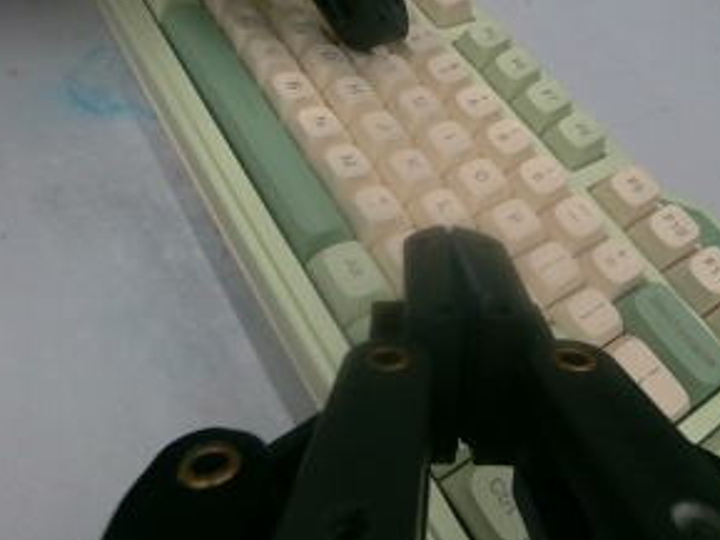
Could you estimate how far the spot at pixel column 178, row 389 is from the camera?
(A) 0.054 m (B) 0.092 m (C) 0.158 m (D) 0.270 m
(C) 0.158 m
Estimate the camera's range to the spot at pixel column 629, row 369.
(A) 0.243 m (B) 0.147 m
(B) 0.147 m
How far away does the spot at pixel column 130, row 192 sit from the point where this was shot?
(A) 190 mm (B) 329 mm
(A) 190 mm
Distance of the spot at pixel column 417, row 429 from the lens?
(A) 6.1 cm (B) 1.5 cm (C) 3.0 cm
(A) 6.1 cm
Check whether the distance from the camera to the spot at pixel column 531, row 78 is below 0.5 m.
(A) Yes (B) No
(A) Yes
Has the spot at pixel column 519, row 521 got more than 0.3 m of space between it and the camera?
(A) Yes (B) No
(B) No
